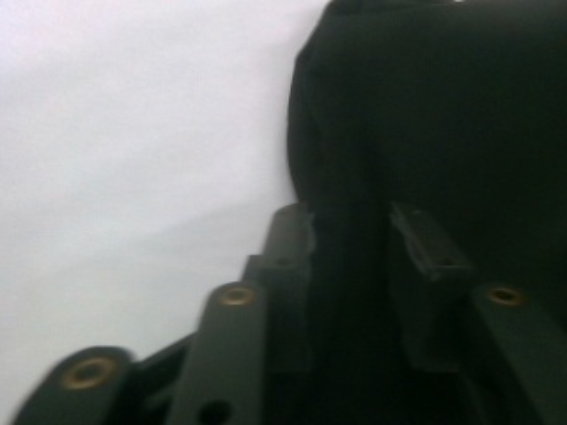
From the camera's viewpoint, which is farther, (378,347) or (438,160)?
(438,160)

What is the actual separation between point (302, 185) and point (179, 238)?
3.7 centimetres

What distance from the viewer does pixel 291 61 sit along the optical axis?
12.6 centimetres

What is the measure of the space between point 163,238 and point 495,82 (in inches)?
4.62

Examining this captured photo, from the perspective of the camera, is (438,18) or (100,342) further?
(438,18)

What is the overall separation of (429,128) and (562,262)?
5.4 cm

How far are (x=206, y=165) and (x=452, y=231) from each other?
73mm

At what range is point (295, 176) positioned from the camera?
0.321 feet

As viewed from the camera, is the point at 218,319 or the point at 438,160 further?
the point at 438,160

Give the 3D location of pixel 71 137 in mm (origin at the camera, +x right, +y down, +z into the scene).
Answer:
(-60, -22, 114)

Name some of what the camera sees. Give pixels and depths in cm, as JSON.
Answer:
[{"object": "dark fabric", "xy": [484, 133], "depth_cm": 11.6}]

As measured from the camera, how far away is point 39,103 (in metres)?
0.116

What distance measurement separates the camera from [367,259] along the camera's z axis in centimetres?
9.3

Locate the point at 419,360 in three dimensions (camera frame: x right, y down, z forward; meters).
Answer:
(0.027, 0.030, 0.075)

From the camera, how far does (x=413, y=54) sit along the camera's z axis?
0.395 feet

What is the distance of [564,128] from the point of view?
12.4cm

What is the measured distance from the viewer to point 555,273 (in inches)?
4.05

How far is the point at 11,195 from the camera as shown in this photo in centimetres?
10.6
